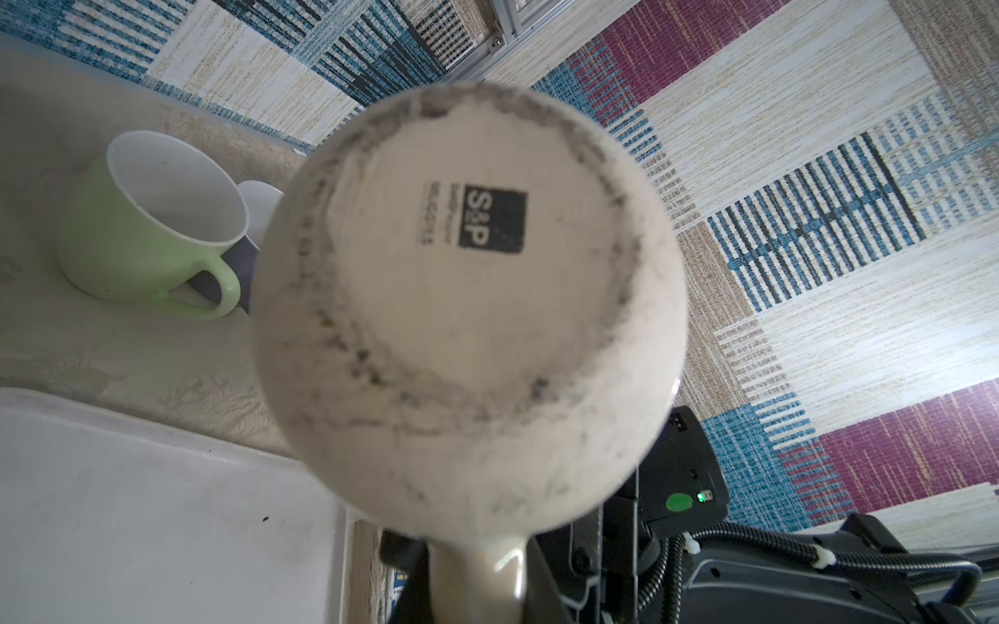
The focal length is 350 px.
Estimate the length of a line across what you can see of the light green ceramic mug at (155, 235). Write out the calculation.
Actual size ≈ 11.6 cm
Opposite edges: (142, 300), (175, 138)
Size in pixels = sqrt((175 - 142)^2 + (300 - 138)^2) = 165 px
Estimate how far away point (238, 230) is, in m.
0.27
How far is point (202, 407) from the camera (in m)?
0.28
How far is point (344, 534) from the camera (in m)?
0.33
